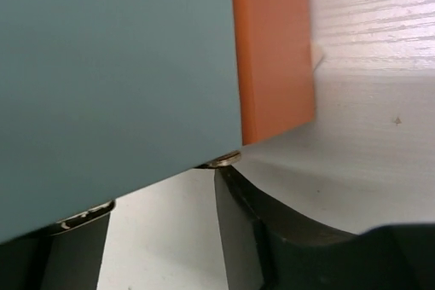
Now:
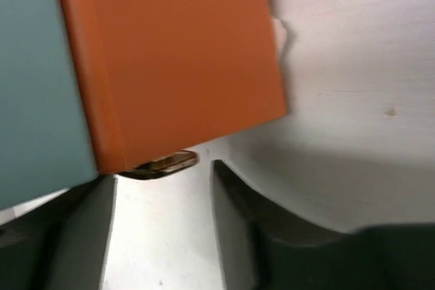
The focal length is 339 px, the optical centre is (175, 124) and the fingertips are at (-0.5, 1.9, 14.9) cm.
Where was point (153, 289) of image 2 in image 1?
out of view
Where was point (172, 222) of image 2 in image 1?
[158, 224]
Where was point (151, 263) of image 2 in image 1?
[122, 269]
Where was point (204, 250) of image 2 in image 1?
[183, 254]
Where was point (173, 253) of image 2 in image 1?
[152, 256]
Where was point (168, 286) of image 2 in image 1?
out of view
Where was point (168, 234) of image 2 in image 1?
[150, 238]
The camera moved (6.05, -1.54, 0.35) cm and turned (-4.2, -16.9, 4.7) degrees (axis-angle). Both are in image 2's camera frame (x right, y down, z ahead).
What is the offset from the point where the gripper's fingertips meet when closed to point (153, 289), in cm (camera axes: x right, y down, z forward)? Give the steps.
Match in image 1: out of view, so can't triangulate
Depth ≈ 25.8 cm
Right of the camera = (x - centre x) × depth / focal length = (153 - 175) × 25.8 / 339 = -1.7 cm
Down from the camera = (y - centre y) × depth / focal length = (289 - 124) × 25.8 / 339 = 12.6 cm
Offset = (right, down, depth) - fingertips = (-1.7, 12.6, 25.8) - (-0.5, 1.9, 14.9) = (-1.2, 10.7, 10.9) cm
Would the fingertips close on that exact spot? no
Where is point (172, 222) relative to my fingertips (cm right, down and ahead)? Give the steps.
Match in image 1: (158, 224)
Lens distortion: small
Without the rotation = (158, 224) rotated by (4.2, 16.9, -4.7) degrees = (266, 197)
Parallax in x = 266 - 172 = 94 px
Pixels from centre = 266 - 175 = 91 px
Depth = (focal length × move right - pixels from centre × move ahead) / parallax = (339 × 6.05 - 91 × 0.35) / 94 = (2050.95 - 31.85) / 94 = 2019.1 / 94 = 21.5 cm
Right of the camera = (x - centre x) × depth / focal length = (172 - 175) × 21.5 / 339 = -0.2 cm
Down from the camera = (y - centre y) × depth / focal length = (222 - 124) × 21.5 / 339 = 6.2 cm
Offset = (right, down, depth) - fingertips = (-0.2, 6.2, 21.5) - (-0.5, 1.9, 14.9) = (0.3, 4.3, 6.6) cm
Would the fingertips close on that exact spot? no
